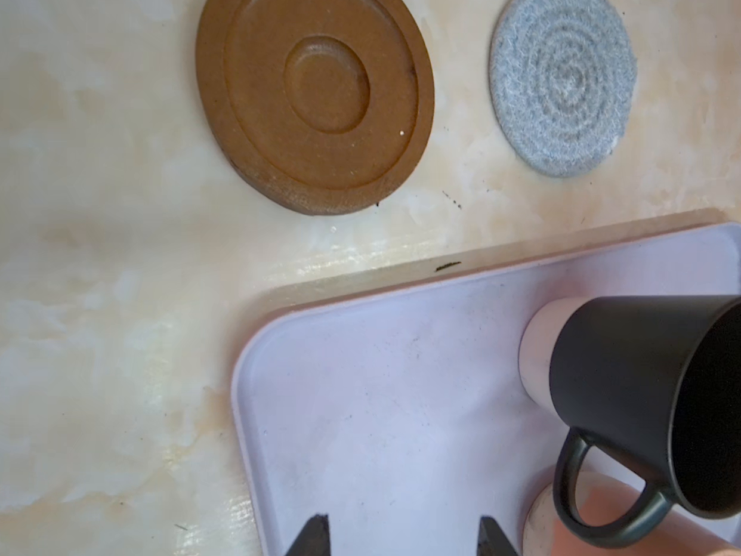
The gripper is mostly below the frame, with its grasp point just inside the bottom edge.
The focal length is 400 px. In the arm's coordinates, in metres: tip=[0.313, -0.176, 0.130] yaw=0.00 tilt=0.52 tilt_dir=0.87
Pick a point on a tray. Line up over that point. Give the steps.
Tray: at (396, 435)
Spot straight below the gripper: (316, 397)
Offset right in the picture ≈ 0.043 m
Offset up in the picture ≈ -0.025 m
Picture right, in the arm's axes = (cos(yaw), sin(yaw)) = (cos(0.00), sin(0.00)) = (1.000, 0.000)
Picture up, in the arm's axes = (-sin(yaw), cos(yaw)) = (0.000, 1.000)
Move = offset right × picture right + offset up × picture up = 0.043 × (1.000, 0.000) + (-0.025) × (0.000, 1.000) = (0.043, -0.025) m
Goal = tip + move = (0.313, -0.176) + (0.043, -0.025) = (0.356, -0.201) m
Length of the move = √(0.043² + (-0.025)²) = 0.050 m
Lined up before moving (within 0.02 m)? 0.050 ≥ 0.02, so no
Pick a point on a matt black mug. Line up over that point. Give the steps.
Matt black mug: at (667, 377)
Spot straight below the gripper: (316, 397)
Offset right in the picture ≈ 0.117 m
Offset up in the picture ≈ 0.021 m
Picture right, in the arm's axes = (cos(yaw), sin(yaw)) = (cos(0.00), sin(0.00)) = (1.000, 0.000)
Picture up, in the arm's axes = (-sin(yaw), cos(yaw)) = (0.000, 1.000)
Move = offset right × picture right + offset up × picture up = 0.117 × (1.000, 0.000) + 0.021 × (0.000, 1.000) = (0.117, 0.021) m
Goal = tip + move = (0.313, -0.176) + (0.117, 0.021) = (0.430, -0.155) m
Length of the move = √(0.117² + 0.021²) = 0.119 m
Lined up before moving (within 0.02 m)? 0.119 ≥ 0.02, so no
